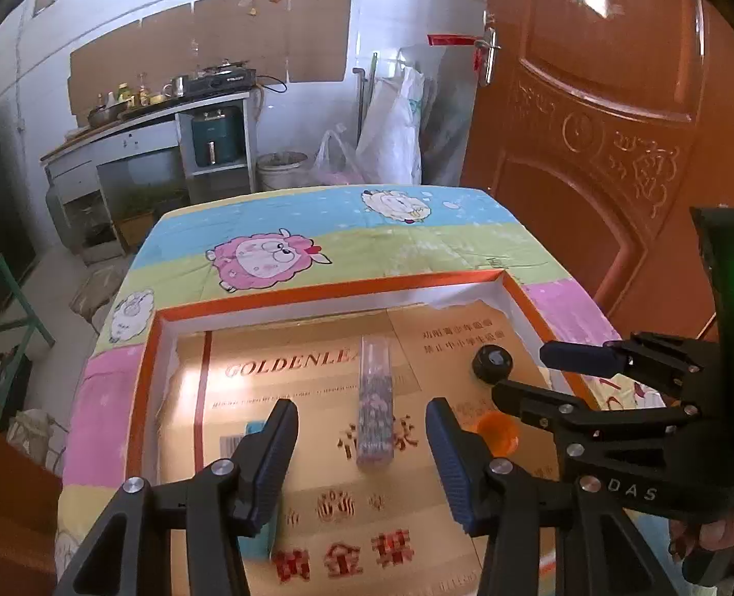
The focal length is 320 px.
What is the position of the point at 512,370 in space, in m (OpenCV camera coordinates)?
(0.111, 0.053, 0.218)

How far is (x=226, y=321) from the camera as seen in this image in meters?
0.229

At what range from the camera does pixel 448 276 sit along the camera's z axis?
0.845 feet

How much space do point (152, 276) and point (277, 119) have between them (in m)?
1.663

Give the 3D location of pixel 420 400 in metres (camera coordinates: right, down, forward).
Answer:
(0.035, 0.067, 0.197)

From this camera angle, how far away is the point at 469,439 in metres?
0.088

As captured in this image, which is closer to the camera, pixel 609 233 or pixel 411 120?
pixel 609 233

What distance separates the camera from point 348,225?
14.55 inches

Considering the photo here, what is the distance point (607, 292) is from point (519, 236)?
0.295m

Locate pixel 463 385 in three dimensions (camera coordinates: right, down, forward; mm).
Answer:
(68, 61, 207)

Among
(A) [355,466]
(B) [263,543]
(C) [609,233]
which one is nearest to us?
(B) [263,543]

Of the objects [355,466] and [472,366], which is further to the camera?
[472,366]

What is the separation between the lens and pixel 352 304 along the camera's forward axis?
25.1 centimetres

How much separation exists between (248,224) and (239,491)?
14.02 inches

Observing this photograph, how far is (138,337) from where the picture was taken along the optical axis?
0.737 ft

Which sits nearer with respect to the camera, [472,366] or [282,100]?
[472,366]

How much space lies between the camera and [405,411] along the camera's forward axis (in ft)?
0.623

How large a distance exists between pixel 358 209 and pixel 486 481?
14.79 inches

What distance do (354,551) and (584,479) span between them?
0.414 feet

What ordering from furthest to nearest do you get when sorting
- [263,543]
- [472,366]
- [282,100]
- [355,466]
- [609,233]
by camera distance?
[282,100]
[609,233]
[472,366]
[355,466]
[263,543]

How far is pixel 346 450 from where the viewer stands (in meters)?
0.169

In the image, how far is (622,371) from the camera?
0.136 meters

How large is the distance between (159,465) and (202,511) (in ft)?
0.457
